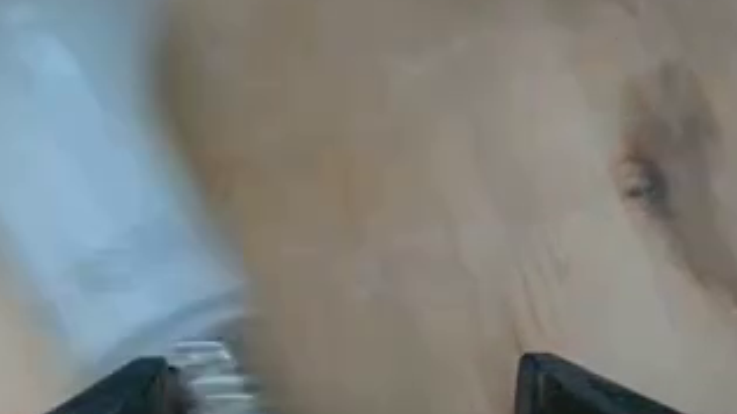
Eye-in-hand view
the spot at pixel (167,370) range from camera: 10 centimetres
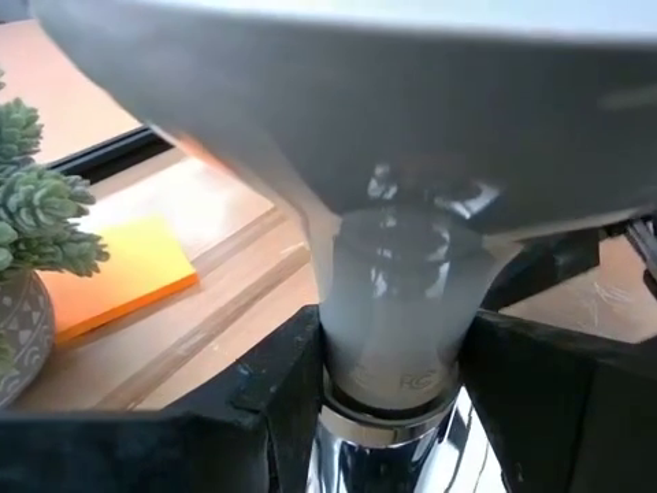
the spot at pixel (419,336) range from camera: 8 centimetres
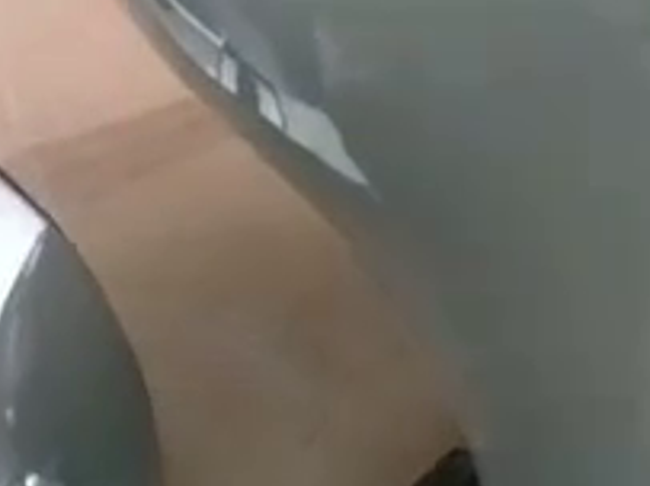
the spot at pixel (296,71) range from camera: 7 centimetres
